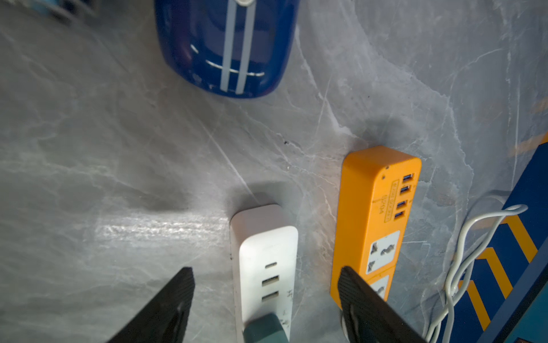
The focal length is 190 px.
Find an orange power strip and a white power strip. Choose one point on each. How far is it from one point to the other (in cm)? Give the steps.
Orange power strip: at (381, 172), depth: about 13.0 cm
White power strip: at (263, 236), depth: about 11.5 cm
Difference across the image: about 8.8 cm
Depth difference = 13.0 - 11.5 = 1.5 cm
Distance = sqrt(difference across the image^2 + depth difference^2) = sqrt(8.8^2 + 1.5^2) = 8.9 cm
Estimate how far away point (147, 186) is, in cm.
10.4
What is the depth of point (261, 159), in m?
0.126
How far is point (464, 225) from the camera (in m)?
0.295
